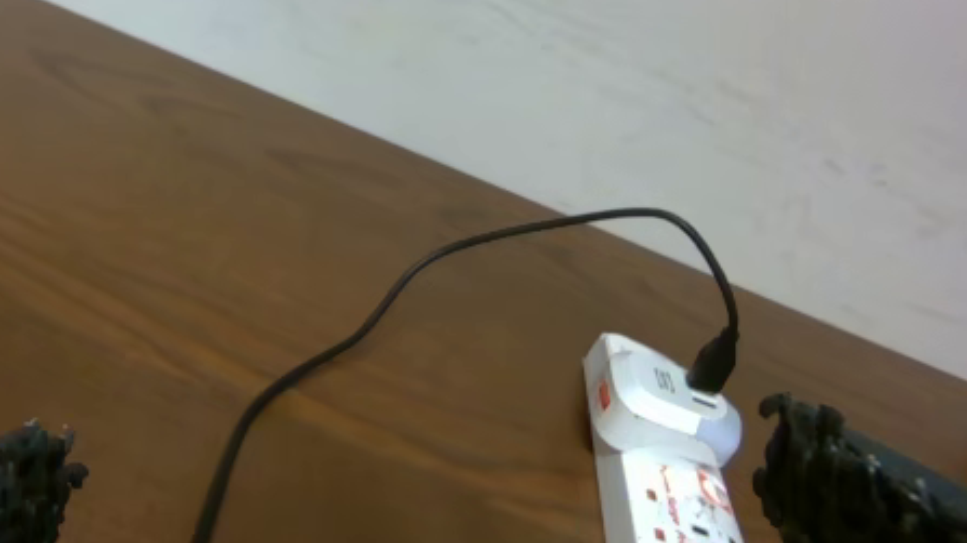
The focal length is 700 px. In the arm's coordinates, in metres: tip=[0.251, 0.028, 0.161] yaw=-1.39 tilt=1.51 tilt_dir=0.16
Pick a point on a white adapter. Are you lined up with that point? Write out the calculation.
White adapter: at (665, 427)
Going straight down, the gripper lands: below the image
Gap right in the image ~ 0.175 m
Gap up in the image ~ 0.185 m
Image right, in the arm's axes = (cos(yaw), sin(yaw)) = (cos(-1.39), sin(-1.39)) = (0.180, -0.984)
Image up, in the arm's axes = (-sin(yaw), cos(yaw)) = (0.984, 0.180)
Move = gap right * image right + gap up * image up = 0.175 * (0.180, -0.984) + 0.185 * (0.984, 0.180) = (0.214, -0.139) m
Goal = tip + move = (0.251, 0.028) + (0.214, -0.139) = (0.465, -0.111) m
Length of the move = sqrt(0.214**2 + (-0.139)**2) = 0.255 m
Lined up (within 0.02 m)? 0.255 >= 0.02, so no
